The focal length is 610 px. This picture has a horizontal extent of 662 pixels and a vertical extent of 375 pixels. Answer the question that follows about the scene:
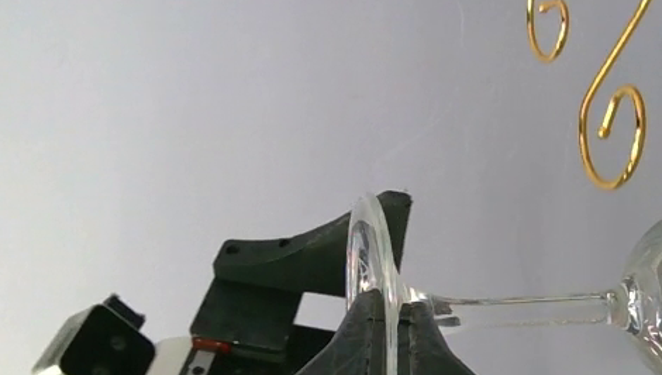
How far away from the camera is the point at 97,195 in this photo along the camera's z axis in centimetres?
66.5

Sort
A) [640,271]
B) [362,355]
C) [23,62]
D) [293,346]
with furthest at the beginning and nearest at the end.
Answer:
[23,62]
[293,346]
[640,271]
[362,355]

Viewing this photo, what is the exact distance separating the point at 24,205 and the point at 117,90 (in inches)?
5.91

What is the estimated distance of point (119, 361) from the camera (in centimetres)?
30.2

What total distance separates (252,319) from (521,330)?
1.591 ft

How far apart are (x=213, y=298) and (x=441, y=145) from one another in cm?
42.2

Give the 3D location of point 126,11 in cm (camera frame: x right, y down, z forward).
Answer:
(-20.3, -17.5, 66.0)

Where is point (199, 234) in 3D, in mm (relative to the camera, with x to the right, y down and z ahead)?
(-139, 52, 673)

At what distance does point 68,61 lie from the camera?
658mm

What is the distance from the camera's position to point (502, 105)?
68.4 cm

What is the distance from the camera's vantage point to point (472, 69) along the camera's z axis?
68.0 cm

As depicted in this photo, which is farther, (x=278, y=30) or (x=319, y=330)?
(x=278, y=30)

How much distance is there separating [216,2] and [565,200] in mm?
443

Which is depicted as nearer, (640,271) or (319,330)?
(640,271)

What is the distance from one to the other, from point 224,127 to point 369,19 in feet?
0.636

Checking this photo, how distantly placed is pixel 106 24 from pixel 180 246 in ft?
0.770

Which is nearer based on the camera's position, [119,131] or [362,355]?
[362,355]

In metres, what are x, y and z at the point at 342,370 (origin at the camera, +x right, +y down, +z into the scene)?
(0.002, 0.029, 0.095)

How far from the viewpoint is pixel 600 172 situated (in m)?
0.694

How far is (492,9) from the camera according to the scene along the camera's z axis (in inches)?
26.72

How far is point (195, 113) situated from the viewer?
668 millimetres

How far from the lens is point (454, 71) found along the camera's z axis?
680mm

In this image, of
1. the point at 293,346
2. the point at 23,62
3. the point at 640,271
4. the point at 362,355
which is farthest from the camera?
the point at 23,62
